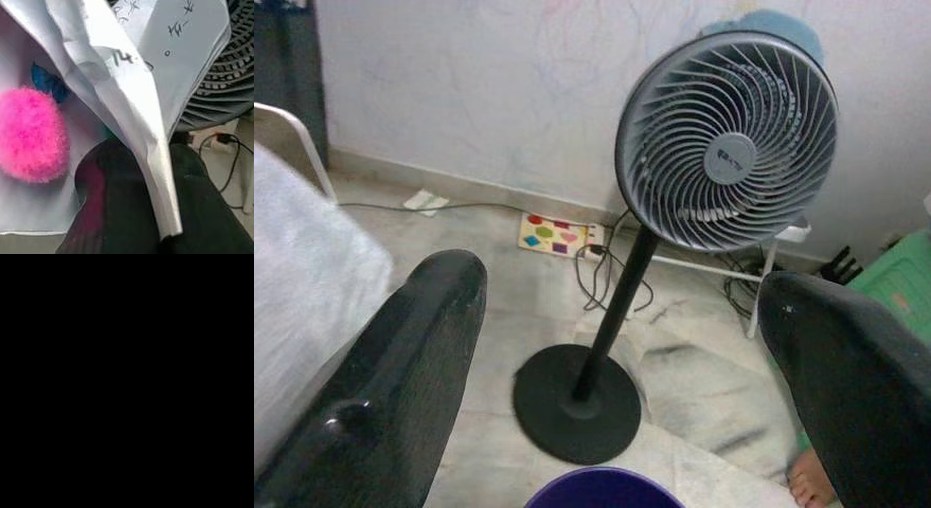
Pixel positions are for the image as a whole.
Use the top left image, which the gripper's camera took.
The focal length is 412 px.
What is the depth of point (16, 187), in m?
0.105
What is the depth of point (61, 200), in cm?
10.8
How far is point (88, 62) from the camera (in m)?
0.068
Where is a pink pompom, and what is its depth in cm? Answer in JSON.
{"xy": [28, 134], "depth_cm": 9.8}
